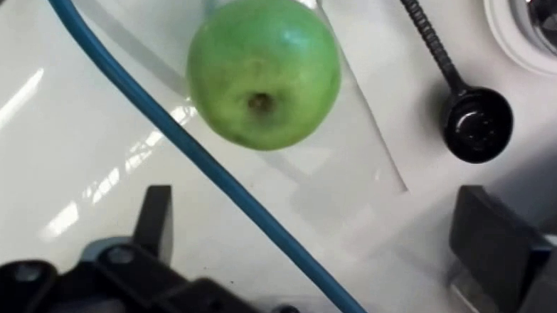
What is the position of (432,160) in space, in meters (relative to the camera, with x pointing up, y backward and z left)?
(-0.002, -0.343, -0.095)

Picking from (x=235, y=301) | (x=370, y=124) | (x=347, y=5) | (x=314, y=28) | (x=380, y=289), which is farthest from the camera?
(x=380, y=289)

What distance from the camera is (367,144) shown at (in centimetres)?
32.6

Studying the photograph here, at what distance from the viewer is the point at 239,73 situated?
0.217 meters

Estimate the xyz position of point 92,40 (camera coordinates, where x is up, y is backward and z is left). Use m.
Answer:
(0.050, -0.219, 0.081)

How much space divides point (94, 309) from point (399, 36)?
0.757ft

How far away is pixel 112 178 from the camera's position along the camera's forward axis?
0.298 meters

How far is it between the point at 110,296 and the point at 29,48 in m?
0.190

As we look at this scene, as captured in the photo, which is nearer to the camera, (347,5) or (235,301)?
(235,301)

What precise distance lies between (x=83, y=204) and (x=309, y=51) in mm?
169

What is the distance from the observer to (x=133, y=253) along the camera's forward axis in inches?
4.47

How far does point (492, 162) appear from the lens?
357 mm

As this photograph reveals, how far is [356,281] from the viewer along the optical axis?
0.390 meters

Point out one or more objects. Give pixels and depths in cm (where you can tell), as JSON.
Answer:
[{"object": "blue cable", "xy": [210, 162]}, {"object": "black spoon", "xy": [477, 124], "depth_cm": 30.9}]

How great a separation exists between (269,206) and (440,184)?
11.4 cm

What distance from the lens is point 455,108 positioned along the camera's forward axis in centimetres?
30.3

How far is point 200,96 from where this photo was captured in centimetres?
22.9

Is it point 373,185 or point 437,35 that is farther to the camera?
point 373,185
